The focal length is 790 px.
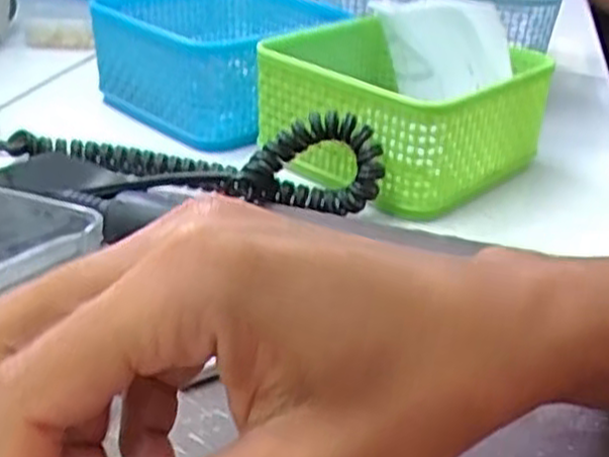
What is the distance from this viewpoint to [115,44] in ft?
1.621

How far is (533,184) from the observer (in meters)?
0.458

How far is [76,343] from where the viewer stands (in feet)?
0.529

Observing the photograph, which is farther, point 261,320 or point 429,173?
point 429,173

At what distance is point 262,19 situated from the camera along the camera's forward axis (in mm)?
572

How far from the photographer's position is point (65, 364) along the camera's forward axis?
0.526 ft

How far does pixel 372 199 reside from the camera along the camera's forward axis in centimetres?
40.0

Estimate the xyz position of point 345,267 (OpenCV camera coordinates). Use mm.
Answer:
(9, 8, 172)

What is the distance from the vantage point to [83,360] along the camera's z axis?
0.160m

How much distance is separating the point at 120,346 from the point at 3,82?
525 mm

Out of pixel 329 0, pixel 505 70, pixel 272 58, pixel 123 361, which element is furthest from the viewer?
pixel 329 0

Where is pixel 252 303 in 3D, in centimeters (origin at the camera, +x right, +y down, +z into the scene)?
(-1.0, 1.5, 16.3)

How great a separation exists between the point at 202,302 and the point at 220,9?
17.71 inches

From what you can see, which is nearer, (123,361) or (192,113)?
(123,361)

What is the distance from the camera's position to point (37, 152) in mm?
439

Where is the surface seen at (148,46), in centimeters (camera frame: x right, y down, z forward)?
(-8.9, -10.5, 47.0)

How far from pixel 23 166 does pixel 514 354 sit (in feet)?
1.070

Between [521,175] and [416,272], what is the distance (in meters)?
0.297

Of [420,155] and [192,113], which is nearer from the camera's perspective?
[420,155]

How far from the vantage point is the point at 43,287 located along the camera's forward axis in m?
0.186

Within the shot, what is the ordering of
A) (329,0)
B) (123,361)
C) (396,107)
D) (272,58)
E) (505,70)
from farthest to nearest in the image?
(329,0)
(505,70)
(272,58)
(396,107)
(123,361)

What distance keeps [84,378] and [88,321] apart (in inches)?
0.45

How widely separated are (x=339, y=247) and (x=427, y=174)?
0.743 ft
